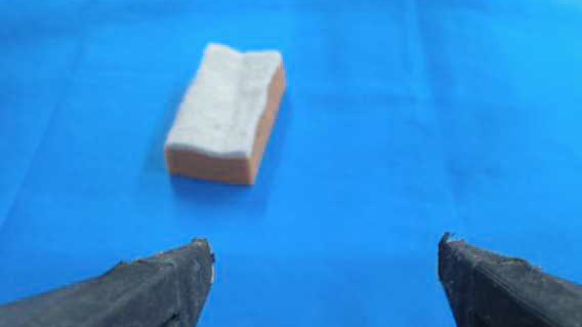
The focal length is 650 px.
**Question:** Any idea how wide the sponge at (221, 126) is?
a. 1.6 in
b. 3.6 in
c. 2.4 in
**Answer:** c.

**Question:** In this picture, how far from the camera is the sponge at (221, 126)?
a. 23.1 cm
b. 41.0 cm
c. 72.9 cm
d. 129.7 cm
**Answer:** b.

